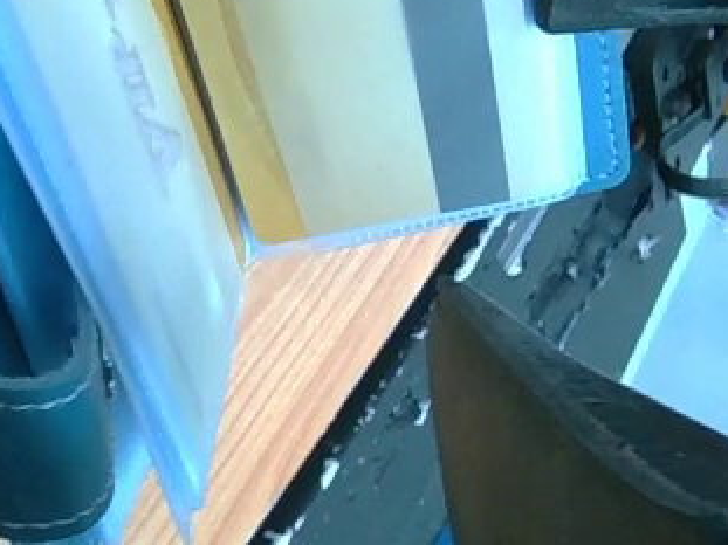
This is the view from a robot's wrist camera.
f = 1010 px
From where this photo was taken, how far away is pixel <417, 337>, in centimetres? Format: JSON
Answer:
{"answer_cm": 27.4}
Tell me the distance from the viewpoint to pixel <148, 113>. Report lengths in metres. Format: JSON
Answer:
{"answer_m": 0.135}
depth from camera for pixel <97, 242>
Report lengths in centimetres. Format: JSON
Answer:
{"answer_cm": 11.0}
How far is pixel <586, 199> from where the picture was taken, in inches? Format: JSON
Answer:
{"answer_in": 14.2}
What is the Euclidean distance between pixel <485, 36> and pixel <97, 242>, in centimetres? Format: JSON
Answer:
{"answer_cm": 8.0}
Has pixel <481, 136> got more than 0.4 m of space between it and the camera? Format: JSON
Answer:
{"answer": false}
